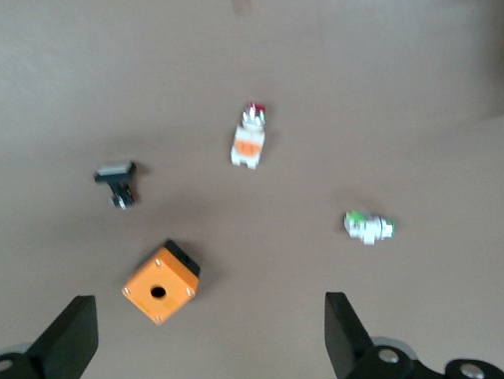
- Does the orange box at (165, 282) sit on the left-hand side of the gripper in this picture?
= yes
- What forward advance puts the fingertips level with the orange box at (165, 282)? Measure in metres. A rough figure will do. Digits only.
= 0.35
